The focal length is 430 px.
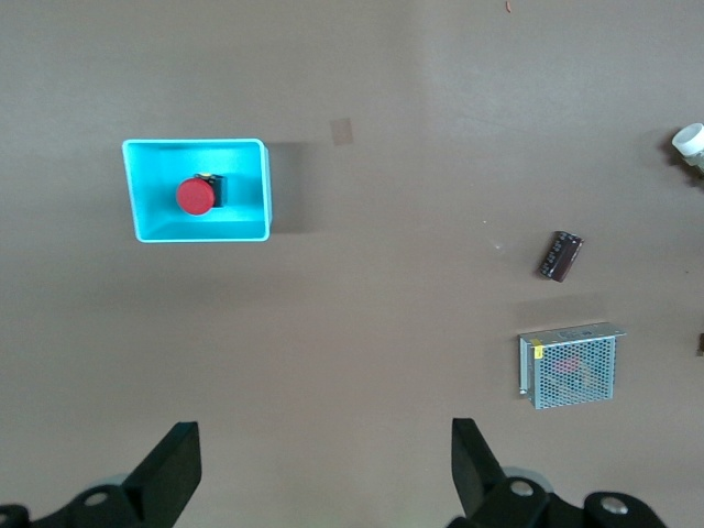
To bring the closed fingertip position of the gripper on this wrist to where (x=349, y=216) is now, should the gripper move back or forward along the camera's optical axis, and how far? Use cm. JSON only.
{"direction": "forward", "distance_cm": 37.0}

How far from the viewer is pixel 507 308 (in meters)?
0.579

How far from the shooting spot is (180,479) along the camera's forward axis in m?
0.133

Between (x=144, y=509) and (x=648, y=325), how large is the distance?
673 mm

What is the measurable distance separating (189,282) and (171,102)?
0.218 metres

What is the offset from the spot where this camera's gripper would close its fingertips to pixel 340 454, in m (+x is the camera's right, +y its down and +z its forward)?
(-0.012, 0.218, 0.475)

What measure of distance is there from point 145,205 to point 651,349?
698 mm

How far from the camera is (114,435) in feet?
2.013

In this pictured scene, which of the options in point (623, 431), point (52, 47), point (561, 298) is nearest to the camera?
point (52, 47)

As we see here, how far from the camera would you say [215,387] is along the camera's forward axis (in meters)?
0.597

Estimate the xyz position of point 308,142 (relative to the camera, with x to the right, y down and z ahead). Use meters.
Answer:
(-0.056, -0.150, 0.507)

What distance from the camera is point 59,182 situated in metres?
0.507

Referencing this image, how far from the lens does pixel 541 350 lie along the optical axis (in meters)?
0.560

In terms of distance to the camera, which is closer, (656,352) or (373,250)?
(373,250)

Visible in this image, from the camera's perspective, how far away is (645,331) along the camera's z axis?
1.959 ft

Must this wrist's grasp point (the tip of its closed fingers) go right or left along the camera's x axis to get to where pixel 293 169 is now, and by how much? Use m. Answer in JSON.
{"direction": "left", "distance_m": 0.065}

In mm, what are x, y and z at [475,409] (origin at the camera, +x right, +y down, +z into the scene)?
(177, 207, 625)

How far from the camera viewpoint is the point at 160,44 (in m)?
0.469

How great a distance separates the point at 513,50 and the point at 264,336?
466mm

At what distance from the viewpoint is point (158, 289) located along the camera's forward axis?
0.552 m

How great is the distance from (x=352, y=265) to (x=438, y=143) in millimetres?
184

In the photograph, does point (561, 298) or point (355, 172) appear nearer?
point (355, 172)

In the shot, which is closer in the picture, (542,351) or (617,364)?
(542,351)

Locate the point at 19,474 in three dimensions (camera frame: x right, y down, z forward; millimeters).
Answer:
(-496, 304, 626)

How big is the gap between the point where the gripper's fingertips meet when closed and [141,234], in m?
0.381

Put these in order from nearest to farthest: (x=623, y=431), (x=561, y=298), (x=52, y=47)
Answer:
1. (x=52, y=47)
2. (x=561, y=298)
3. (x=623, y=431)

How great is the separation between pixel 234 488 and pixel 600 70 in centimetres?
75.5
